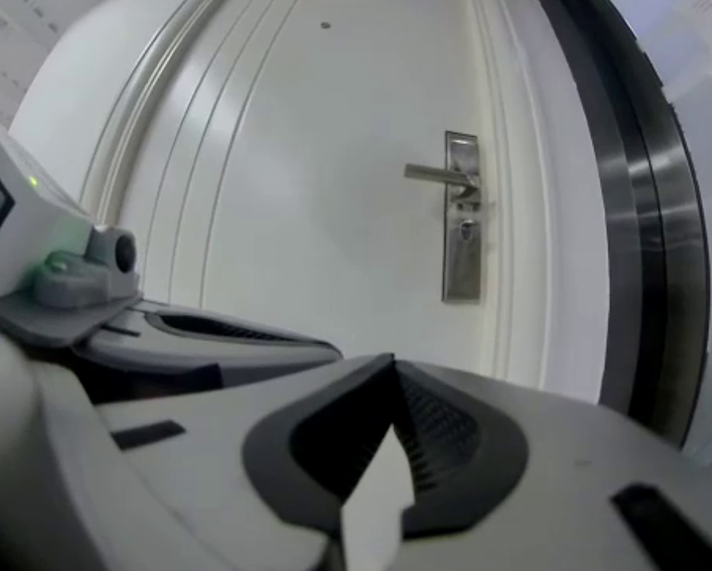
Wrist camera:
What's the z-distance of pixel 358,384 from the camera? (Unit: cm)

Looks like 8.9 cm.

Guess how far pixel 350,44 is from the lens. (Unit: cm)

The depth is 37.1 cm.

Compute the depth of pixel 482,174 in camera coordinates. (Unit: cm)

Approximately 36.3 cm.

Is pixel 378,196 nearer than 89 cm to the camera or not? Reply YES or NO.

YES

